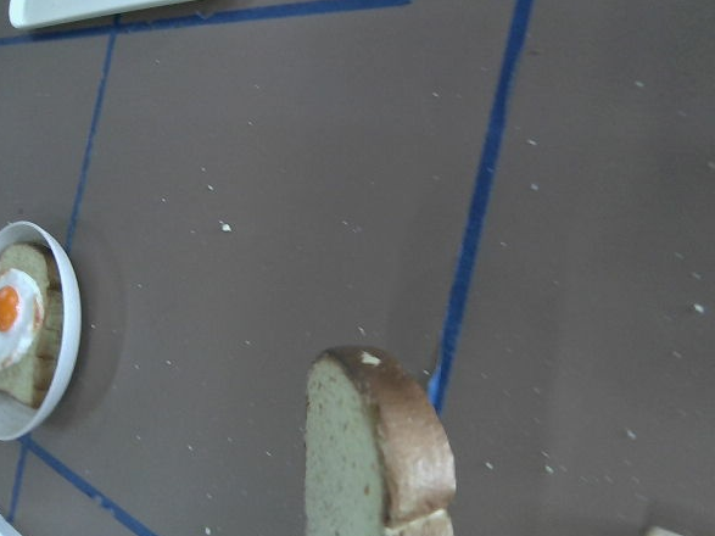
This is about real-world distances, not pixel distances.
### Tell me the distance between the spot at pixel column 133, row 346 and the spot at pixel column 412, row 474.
approximately 362 mm

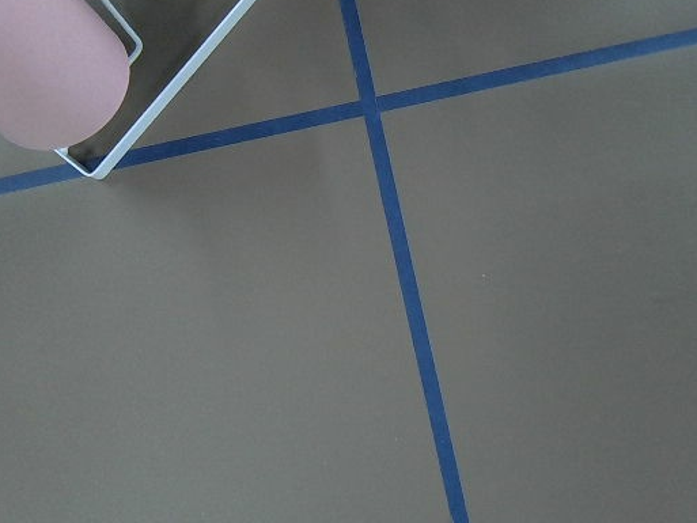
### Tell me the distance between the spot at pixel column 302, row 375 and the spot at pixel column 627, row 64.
approximately 273 mm

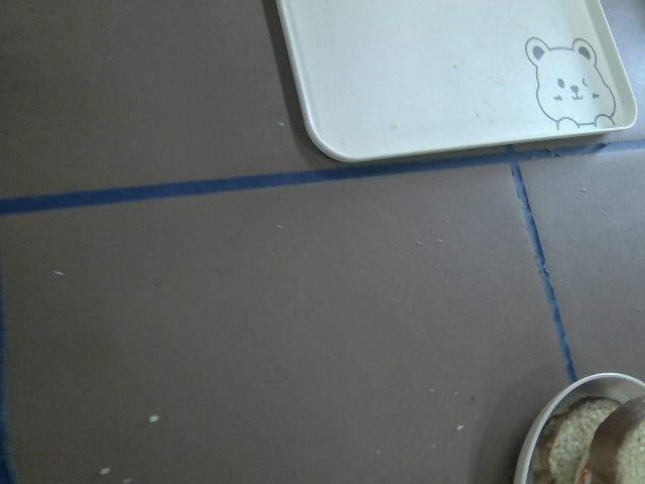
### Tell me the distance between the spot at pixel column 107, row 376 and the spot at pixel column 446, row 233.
approximately 262 mm

